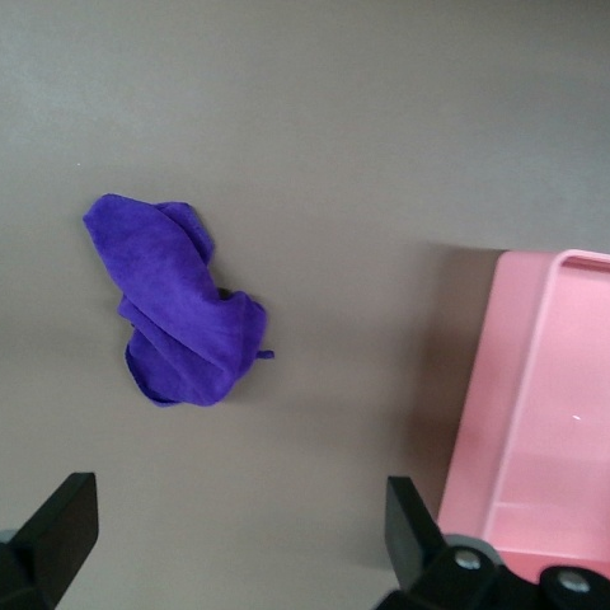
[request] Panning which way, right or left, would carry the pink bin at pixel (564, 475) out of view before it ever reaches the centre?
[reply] left
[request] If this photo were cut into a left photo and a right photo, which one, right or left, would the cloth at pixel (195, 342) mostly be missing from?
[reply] right
